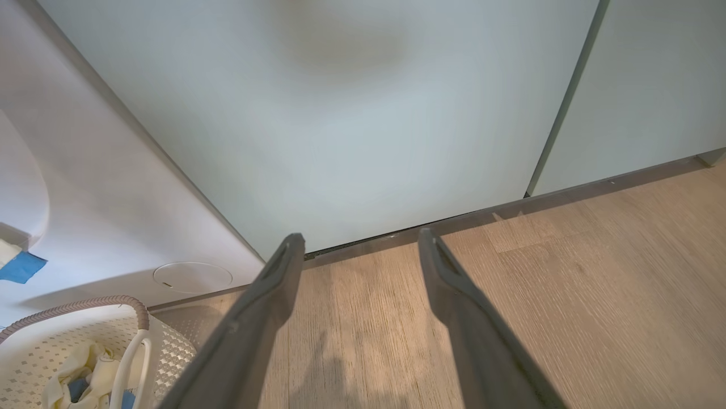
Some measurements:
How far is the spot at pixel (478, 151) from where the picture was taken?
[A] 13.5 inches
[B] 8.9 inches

[A]

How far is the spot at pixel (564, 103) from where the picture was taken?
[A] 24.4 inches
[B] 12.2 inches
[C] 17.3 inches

[B]

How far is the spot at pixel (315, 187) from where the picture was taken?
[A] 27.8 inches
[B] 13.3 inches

[B]

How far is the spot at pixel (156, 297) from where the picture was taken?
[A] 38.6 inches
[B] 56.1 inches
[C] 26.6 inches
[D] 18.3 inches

[D]

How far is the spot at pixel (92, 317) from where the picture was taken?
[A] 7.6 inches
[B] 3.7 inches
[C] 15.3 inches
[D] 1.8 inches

[C]

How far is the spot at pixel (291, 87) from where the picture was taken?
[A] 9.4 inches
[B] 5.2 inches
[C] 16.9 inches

[A]

